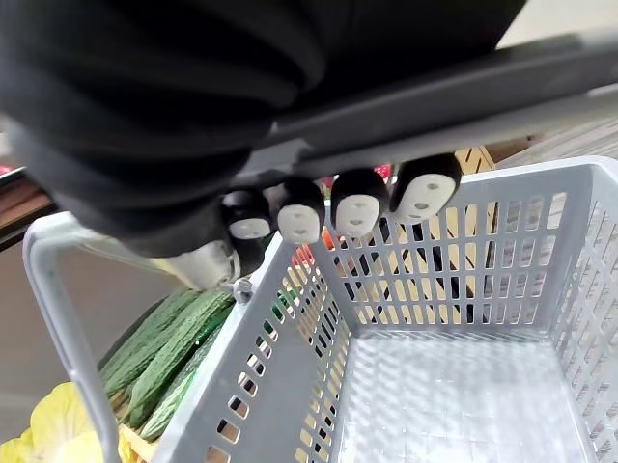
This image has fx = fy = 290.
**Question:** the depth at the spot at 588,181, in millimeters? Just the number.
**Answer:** 218

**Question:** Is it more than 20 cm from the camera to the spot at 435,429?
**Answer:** Yes

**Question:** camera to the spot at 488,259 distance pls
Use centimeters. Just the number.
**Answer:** 28.4

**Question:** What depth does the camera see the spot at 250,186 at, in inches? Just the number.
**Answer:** 3.5

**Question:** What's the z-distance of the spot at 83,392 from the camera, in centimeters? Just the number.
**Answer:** 13.0

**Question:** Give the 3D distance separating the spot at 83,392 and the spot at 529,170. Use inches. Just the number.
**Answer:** 12.6

